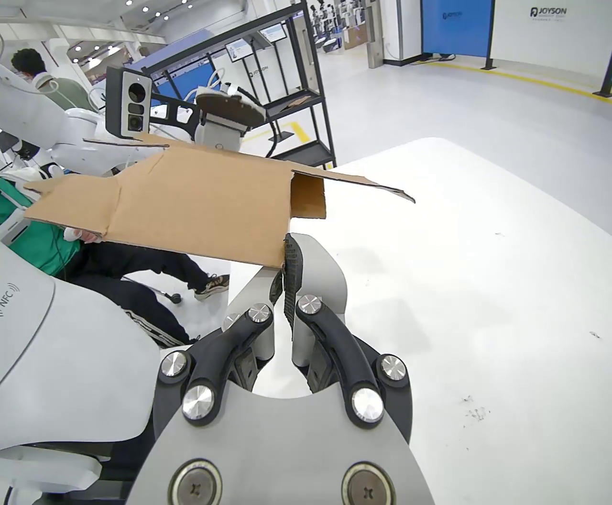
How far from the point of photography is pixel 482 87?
2.065 meters

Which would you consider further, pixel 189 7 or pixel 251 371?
pixel 189 7

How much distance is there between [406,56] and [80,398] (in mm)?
4878

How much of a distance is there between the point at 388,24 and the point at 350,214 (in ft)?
14.759

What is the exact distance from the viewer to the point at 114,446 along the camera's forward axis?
0.946 feet

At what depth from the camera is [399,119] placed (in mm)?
2209

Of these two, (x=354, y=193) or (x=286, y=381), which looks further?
(x=354, y=193)

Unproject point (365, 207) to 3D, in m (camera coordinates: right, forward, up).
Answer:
(0.169, 0.475, 0.090)

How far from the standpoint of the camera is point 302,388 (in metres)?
0.287

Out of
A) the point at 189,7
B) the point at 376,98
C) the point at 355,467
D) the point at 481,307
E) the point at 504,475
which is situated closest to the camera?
the point at 355,467

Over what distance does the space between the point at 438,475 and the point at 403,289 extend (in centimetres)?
20.4

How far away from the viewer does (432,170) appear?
0.482m

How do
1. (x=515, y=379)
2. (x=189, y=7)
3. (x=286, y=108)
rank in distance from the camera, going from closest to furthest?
(x=515, y=379), (x=286, y=108), (x=189, y=7)

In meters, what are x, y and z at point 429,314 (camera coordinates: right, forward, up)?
(0.192, 0.292, -0.085)

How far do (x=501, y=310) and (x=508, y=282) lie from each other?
1.83 inches

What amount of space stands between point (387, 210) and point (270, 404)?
455mm

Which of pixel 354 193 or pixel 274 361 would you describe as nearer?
pixel 274 361

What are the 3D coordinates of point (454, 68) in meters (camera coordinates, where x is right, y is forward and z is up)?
(2.233, 2.639, 2.371)

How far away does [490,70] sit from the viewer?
88.75 inches

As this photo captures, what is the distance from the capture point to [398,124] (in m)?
2.136

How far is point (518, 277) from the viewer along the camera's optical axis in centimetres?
27.9

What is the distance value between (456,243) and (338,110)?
3.292 meters

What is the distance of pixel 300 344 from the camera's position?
86mm
